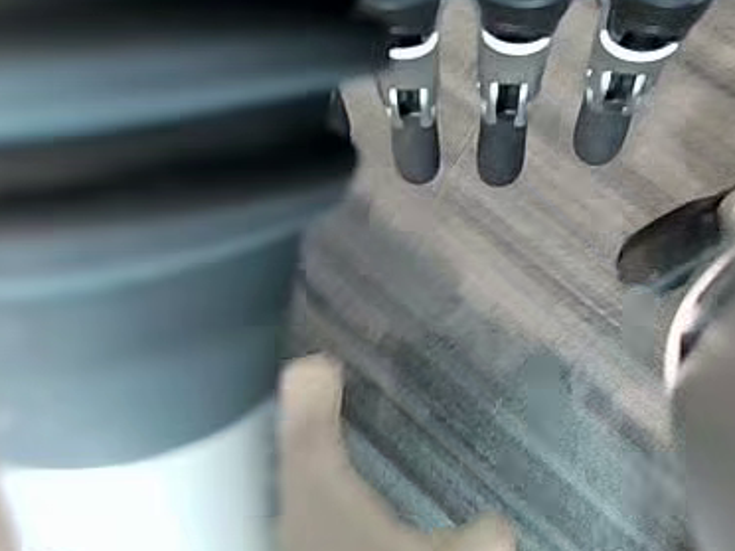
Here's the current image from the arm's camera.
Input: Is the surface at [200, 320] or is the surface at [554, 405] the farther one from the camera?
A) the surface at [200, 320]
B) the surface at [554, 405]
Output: B
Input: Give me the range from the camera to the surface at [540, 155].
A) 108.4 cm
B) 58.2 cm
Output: B
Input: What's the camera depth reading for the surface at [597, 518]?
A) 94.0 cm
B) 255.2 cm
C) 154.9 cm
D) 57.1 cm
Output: D
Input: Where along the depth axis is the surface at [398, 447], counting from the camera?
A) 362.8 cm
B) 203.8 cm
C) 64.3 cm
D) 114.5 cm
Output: C
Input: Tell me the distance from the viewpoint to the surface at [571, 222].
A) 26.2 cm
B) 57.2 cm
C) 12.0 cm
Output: B
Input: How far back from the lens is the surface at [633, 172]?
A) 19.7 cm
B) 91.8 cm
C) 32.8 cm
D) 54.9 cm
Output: D
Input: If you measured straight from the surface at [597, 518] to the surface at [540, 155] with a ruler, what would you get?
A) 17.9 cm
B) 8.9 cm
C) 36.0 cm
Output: C
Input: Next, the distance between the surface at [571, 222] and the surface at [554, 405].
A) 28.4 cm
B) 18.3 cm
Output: B
